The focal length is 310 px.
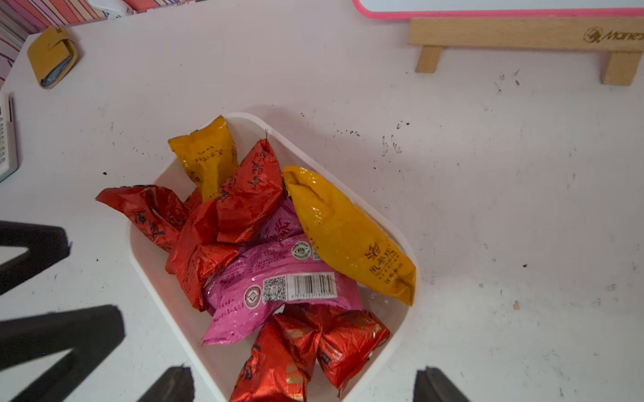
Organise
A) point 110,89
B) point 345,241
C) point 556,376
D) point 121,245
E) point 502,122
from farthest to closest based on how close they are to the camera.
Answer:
1. point 110,89
2. point 121,245
3. point 502,122
4. point 556,376
5. point 345,241

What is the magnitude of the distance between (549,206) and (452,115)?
115 millimetres

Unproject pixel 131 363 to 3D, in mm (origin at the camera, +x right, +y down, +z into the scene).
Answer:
(-189, 150, 291)

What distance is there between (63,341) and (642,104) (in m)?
0.43

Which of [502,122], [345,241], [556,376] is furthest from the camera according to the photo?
[502,122]

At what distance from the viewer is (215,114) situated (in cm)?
38.6

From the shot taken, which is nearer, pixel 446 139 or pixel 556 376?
pixel 556 376

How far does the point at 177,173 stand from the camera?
29.7 cm

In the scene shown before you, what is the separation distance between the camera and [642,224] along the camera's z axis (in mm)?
245

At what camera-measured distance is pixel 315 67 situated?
0.38 m

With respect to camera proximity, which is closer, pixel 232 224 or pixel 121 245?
pixel 232 224

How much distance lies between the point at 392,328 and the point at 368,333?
20 mm

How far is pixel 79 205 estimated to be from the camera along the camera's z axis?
1.255 feet

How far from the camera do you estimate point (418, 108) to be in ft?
1.06

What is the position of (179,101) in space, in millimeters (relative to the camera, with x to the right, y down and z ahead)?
(-192, -124, 410)

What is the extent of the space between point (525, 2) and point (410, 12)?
9.2 cm

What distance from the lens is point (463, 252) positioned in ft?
0.87

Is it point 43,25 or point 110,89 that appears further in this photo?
point 43,25

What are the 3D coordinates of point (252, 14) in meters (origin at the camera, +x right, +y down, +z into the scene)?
(-0.100, -0.247, 0.441)

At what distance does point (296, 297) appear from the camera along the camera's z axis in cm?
20.9

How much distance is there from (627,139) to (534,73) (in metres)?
0.09

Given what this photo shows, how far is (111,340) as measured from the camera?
11.9cm

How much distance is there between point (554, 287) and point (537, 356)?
5.1 cm
